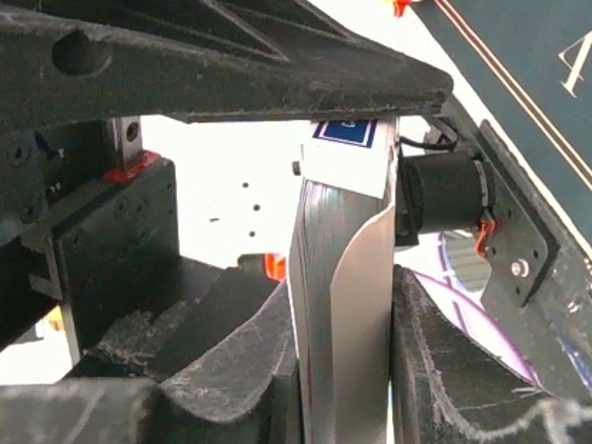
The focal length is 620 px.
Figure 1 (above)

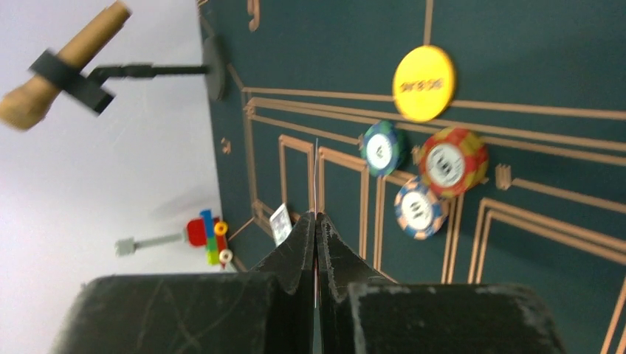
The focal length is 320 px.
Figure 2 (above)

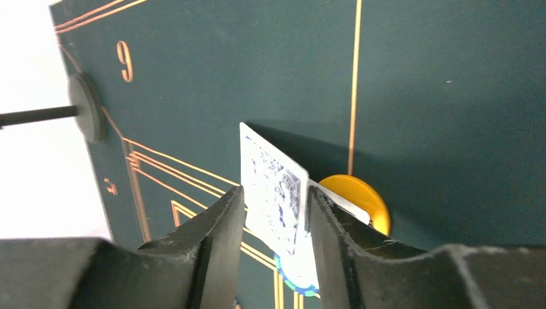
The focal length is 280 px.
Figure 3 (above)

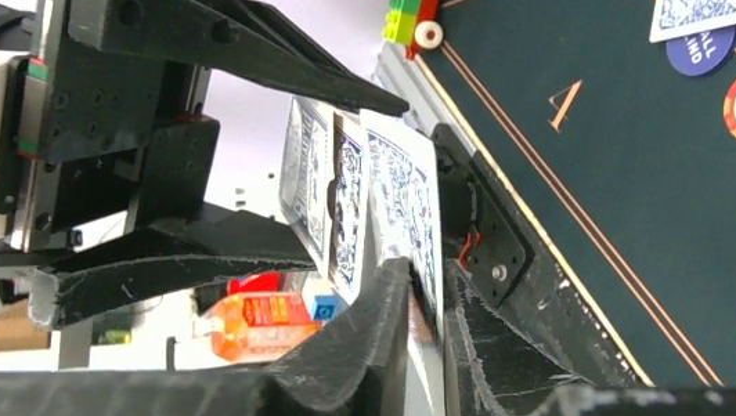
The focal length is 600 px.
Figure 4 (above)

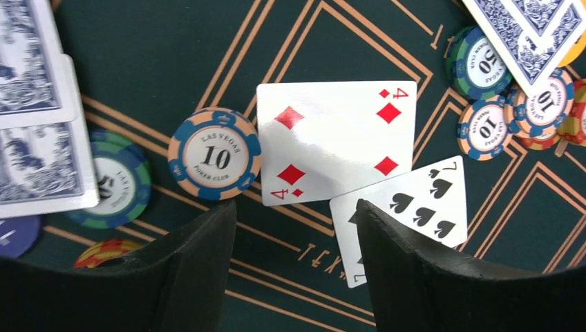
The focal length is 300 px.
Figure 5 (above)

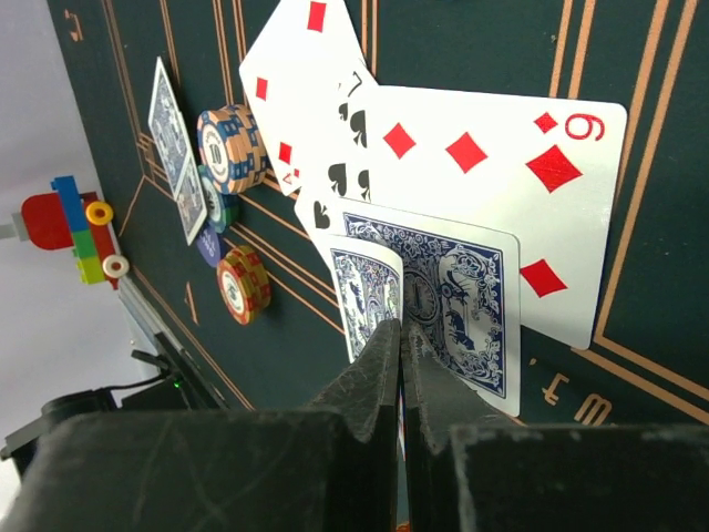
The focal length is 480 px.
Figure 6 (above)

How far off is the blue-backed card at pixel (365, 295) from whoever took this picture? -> About 18.5 cm.
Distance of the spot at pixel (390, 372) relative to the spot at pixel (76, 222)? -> About 59.4 cm.
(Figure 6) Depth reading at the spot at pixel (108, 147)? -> About 51.2 cm.
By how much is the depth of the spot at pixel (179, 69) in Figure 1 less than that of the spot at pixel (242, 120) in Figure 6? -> 11.5 cm.
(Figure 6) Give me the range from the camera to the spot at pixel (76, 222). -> About 59.0 cm.
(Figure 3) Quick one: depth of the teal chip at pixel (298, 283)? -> About 19.1 cm.
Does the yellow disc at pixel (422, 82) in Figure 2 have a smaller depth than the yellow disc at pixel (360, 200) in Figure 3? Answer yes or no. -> No.
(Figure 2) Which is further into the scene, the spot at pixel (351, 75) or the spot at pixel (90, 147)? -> The spot at pixel (90, 147).
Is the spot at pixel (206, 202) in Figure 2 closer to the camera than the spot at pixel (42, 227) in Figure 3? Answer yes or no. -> No.
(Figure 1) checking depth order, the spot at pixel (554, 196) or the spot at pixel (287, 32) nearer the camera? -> The spot at pixel (287, 32).
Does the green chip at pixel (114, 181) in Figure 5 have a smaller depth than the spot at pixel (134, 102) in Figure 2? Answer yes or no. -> Yes.
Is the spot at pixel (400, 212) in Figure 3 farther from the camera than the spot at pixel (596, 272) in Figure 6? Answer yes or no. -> Yes.
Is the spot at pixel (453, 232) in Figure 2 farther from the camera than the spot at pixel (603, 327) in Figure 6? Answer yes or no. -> Yes.
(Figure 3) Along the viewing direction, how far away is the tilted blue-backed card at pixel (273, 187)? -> About 17.3 cm.
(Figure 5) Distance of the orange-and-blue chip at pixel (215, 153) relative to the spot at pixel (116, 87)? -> About 5.3 cm.
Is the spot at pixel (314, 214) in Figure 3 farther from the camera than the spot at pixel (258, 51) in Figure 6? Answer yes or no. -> No.
